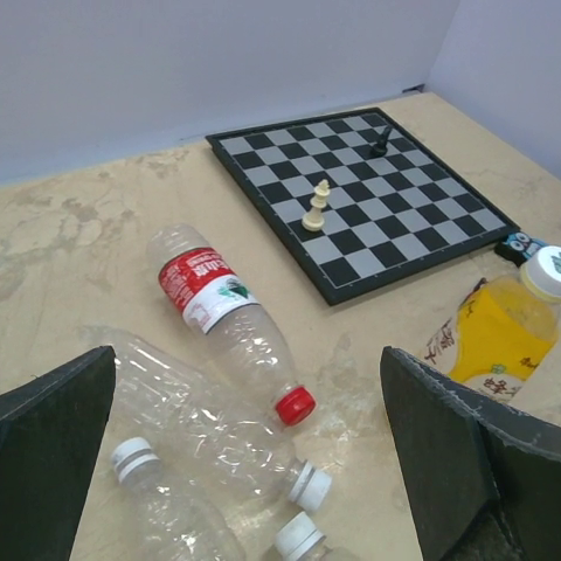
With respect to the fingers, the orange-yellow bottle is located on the right.
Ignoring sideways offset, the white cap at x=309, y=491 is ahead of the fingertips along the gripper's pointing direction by 25 millimeters.
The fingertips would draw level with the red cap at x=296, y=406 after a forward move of 90 millimeters.
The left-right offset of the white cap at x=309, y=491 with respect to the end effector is 35 millimeters to the right.
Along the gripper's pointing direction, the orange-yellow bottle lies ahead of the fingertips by 89 millimeters.
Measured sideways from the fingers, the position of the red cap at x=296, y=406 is 29 millimeters to the right.
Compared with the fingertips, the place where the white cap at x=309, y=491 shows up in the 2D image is lower.
